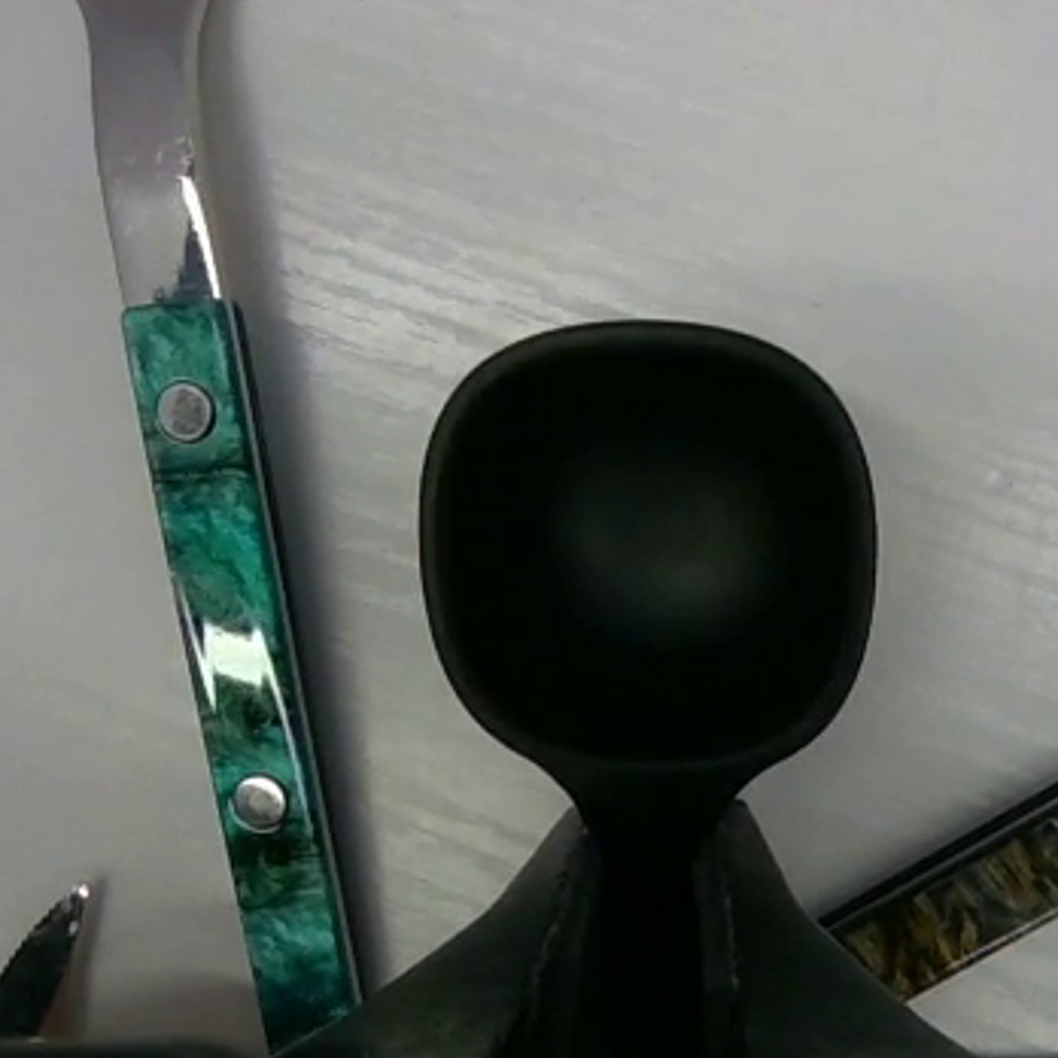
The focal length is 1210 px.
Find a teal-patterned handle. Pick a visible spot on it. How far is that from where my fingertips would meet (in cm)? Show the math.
Where the fingertips would meet: pixel (662, 827), depth ≈ 14.9 cm
Teal-patterned handle: pixel (183, 345), depth ≈ 13.3 cm
Forward = object depth - fingertip depth = 13.3 - 14.9 = -1.6 cm
Right of the fingertips ≈ -5.3 cm
Down from the fingertips ≈ -5.6 cm
Distance = √(forward² + right² + down²) = √((-1.6)² + (-5.3)² + (-5.6)²) = 7.9 cm
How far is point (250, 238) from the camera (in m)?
0.139
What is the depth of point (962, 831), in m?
0.148
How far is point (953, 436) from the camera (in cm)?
14.0
